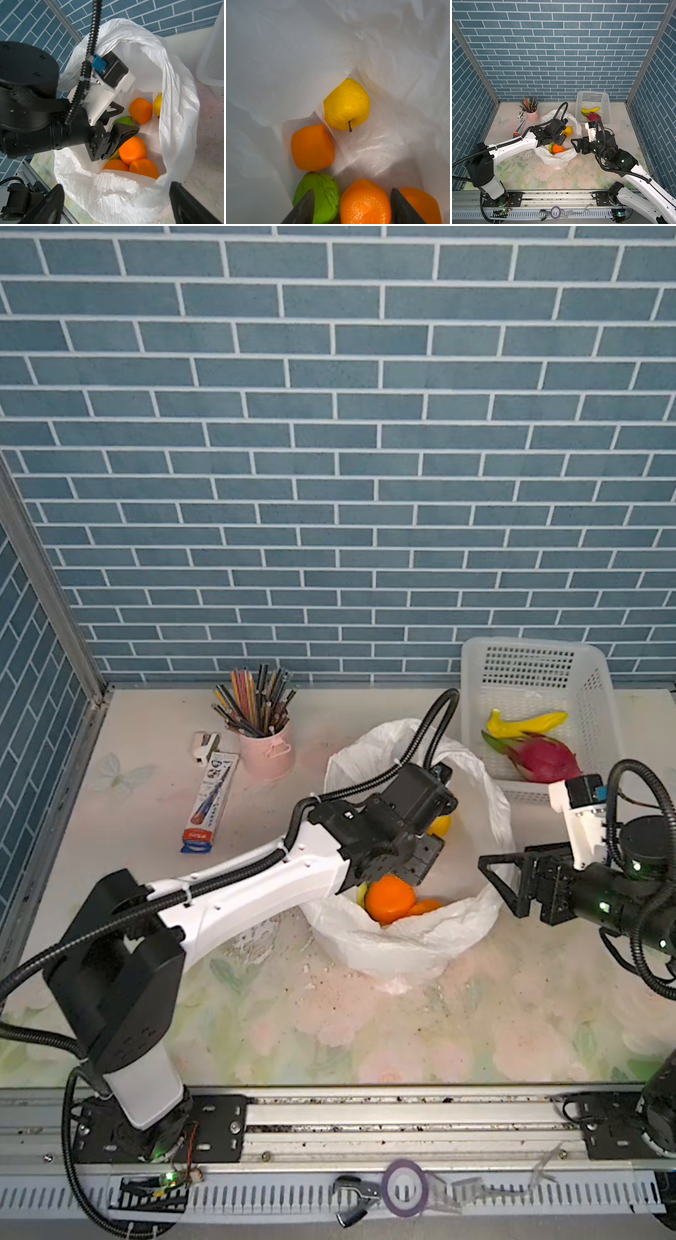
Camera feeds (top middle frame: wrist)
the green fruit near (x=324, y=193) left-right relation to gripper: Left
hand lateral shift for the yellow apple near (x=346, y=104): Left by 5 millimetres
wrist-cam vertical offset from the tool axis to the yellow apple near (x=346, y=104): Up by 30 millimetres
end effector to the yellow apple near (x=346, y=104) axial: 104 millimetres
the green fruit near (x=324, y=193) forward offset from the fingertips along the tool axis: 54 millimetres
